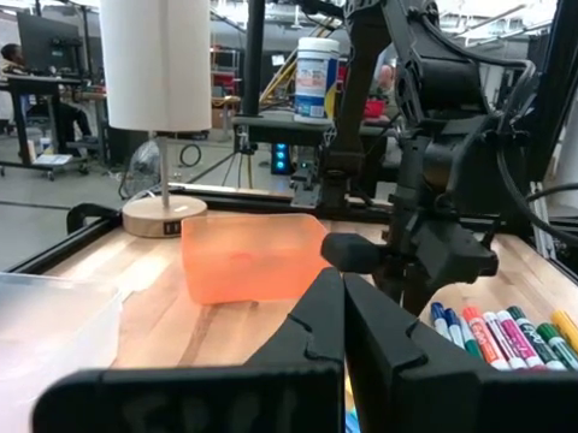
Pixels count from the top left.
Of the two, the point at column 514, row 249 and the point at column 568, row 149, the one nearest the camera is the point at column 514, row 249.
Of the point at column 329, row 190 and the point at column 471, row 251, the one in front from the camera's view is the point at column 471, row 251.
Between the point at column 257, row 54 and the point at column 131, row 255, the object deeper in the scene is the point at column 257, row 54.
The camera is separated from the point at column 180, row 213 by 0.580 metres.
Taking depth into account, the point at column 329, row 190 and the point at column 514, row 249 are 0.310 metres apart.
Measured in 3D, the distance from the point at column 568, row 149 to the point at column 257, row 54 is 3.130 metres.
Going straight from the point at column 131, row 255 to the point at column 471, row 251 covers 0.394 metres.
